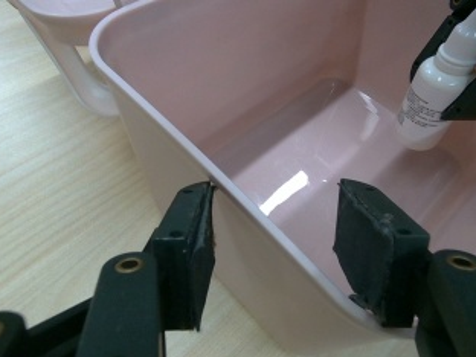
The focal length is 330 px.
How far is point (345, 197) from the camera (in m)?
0.089
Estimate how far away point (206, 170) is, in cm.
9.0
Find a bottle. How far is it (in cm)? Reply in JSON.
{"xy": [444, 75], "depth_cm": 17.7}
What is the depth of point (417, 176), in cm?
25.8
